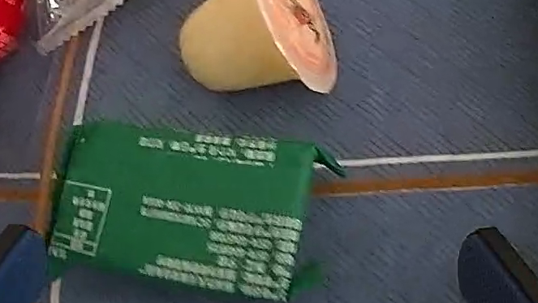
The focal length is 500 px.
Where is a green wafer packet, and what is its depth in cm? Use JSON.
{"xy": [204, 211], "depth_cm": 11.6}
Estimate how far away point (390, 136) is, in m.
0.140
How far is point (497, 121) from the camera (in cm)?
13.4
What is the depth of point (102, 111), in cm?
16.4
